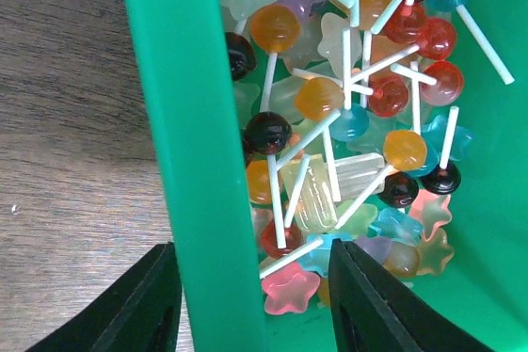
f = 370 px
[request] The gripper should point straight at the green bin at column 203, row 88. How far must it move in each in-plane direction, in inches? Round it. Reply in plain English.
[reply] About 0 inches left and 2 inches up.
